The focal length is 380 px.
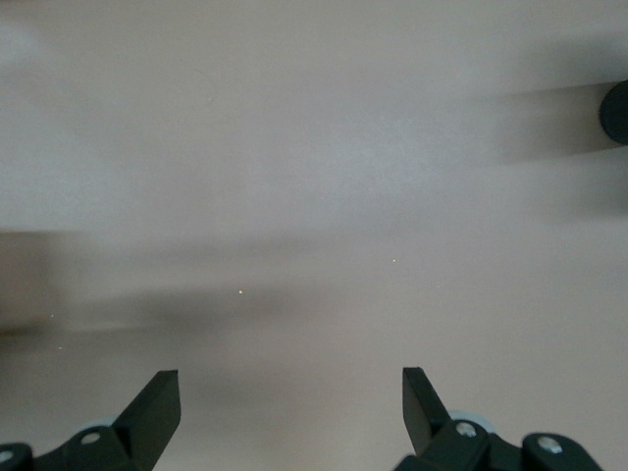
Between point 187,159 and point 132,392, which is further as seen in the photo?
point 132,392

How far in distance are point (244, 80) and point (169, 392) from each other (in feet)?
1.688

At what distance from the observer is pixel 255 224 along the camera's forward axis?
1.933 ft

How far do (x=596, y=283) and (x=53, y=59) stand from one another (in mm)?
900

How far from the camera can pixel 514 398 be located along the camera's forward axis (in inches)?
23.99

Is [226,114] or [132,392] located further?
[132,392]

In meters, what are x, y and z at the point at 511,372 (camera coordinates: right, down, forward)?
(0.313, 0.217, 0.605)

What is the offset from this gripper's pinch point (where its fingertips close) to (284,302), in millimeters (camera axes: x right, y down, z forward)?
(-41, 44, 438)

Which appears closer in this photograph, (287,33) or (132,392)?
(287,33)

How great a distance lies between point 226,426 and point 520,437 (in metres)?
0.485

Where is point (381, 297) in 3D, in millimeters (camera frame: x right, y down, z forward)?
(101, 95, 597)

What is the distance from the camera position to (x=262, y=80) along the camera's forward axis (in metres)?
0.565

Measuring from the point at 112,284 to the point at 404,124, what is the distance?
1.714ft

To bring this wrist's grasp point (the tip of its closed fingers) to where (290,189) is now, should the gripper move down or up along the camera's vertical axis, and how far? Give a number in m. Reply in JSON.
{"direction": "up", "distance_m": 0.132}

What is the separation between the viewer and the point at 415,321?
59.9 cm

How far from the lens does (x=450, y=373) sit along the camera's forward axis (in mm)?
607

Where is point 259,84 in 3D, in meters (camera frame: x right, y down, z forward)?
(-0.085, -0.228, 0.566)

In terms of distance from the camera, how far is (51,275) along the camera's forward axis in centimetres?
60.7

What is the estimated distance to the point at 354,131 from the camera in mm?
570

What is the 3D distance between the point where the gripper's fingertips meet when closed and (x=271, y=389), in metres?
0.496

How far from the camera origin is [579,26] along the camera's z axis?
1.782ft

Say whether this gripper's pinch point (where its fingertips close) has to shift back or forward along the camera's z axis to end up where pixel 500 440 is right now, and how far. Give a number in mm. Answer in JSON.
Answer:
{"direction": "back", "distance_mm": 55}

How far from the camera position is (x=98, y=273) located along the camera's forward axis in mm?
605

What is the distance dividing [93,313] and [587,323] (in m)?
0.789

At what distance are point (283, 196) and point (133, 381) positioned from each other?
39.4 cm
